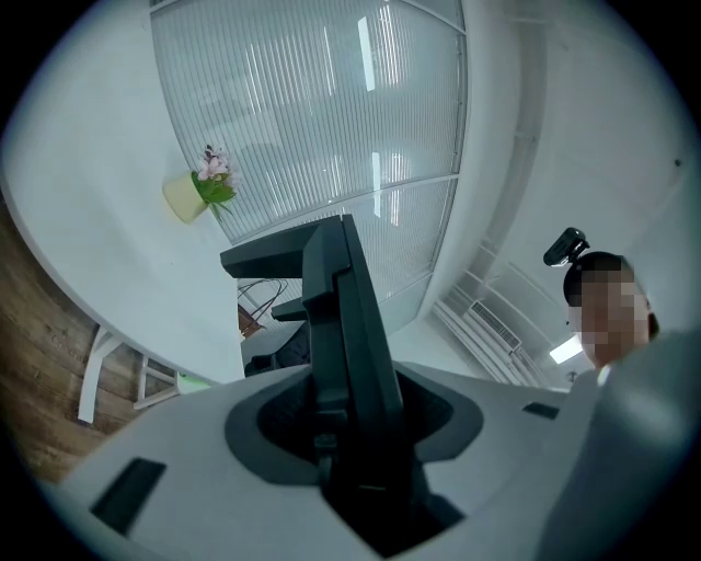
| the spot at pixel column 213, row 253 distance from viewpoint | 424mm |
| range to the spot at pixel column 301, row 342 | 1006mm |
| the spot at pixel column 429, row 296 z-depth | 2288mm |
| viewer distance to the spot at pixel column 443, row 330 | 2626mm |
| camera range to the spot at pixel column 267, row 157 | 519mm |
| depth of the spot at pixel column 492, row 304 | 2178mm |
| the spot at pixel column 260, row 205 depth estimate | 626mm |
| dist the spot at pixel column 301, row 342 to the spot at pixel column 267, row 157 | 1009mm |
